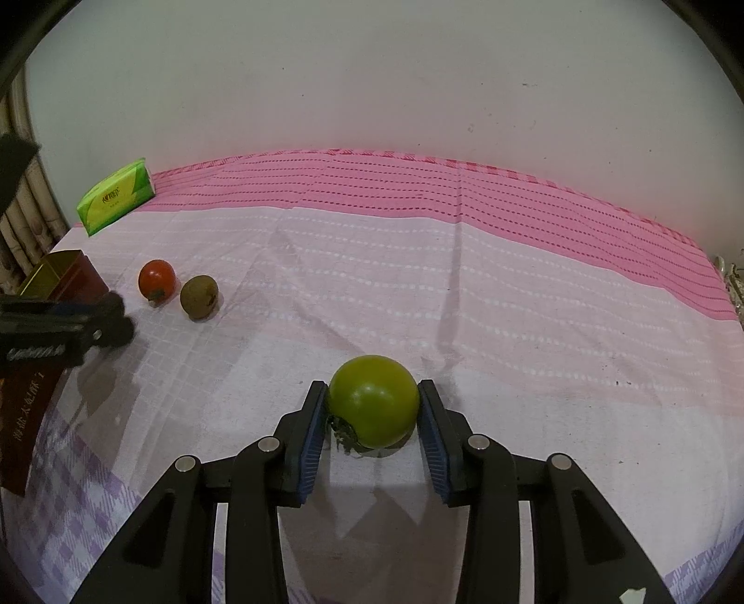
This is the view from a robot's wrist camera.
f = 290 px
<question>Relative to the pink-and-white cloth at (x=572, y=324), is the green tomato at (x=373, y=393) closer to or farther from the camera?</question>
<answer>Closer.</answer>
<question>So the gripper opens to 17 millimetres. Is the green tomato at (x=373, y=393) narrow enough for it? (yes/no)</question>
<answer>No.</answer>
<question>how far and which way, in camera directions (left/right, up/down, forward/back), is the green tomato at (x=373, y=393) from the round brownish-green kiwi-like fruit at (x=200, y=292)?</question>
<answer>101 millimetres to the right; 39 millimetres down; 54 millimetres back.</answer>
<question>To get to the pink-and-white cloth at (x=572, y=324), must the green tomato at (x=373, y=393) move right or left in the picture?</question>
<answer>Right.</answer>
